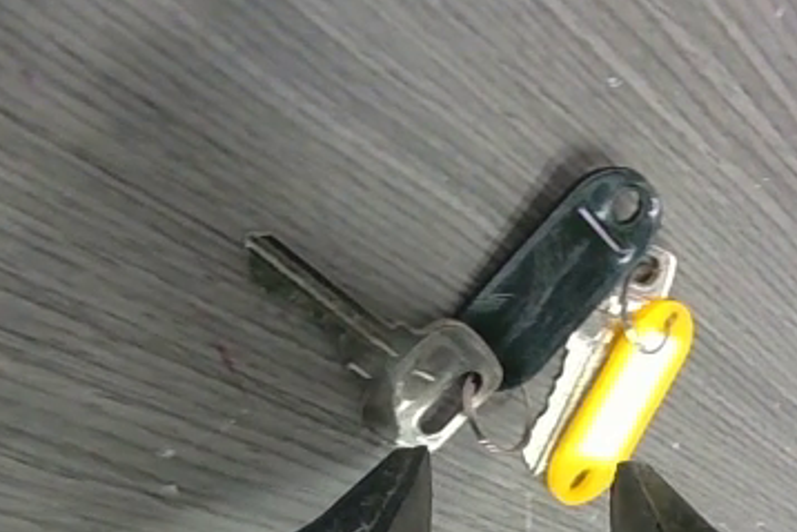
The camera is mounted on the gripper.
Q1. If the camera pans left, will the black-tagged key @ (602, 228) drift toward the middle of the frame?
A1. No

Q2. With image rows numbered from the top starting at zero, is the row number of the yellow-tagged key @ (602, 437) larger than that of the black-tagged key @ (602, 228)?
A2. Yes

Q3. If you pull the yellow-tagged key @ (602, 437) toward the centre of the photo, on which side of it are you, right or left?
A3. Left

